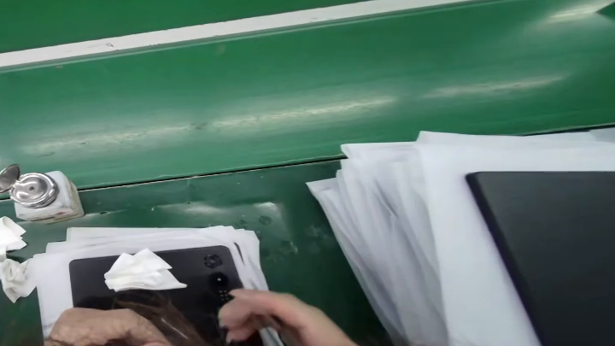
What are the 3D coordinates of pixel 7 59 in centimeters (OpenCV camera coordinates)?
(-39.8, -24.6, 26.1)

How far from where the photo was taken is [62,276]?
0.198 m

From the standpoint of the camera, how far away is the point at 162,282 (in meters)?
0.238

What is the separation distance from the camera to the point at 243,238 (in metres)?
0.315

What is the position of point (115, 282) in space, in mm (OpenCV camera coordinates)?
(-139, 135, 213)

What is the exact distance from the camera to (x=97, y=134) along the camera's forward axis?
11.73 inches

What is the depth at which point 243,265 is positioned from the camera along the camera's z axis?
0.976 ft

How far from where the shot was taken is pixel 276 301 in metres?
0.212

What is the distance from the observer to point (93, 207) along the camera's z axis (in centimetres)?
25.3

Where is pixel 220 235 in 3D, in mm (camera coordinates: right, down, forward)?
(-68, 85, 294)

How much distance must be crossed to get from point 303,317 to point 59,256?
0.202 meters

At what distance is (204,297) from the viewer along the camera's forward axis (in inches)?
10.19

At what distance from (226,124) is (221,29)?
0.230 m

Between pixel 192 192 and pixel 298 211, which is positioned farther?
pixel 298 211

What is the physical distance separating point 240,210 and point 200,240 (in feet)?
0.246

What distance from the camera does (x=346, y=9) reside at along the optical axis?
0.553 meters

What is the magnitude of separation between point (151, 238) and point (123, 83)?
29.8cm

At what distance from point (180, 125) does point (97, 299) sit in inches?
11.34

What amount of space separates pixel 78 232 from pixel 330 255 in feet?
0.868
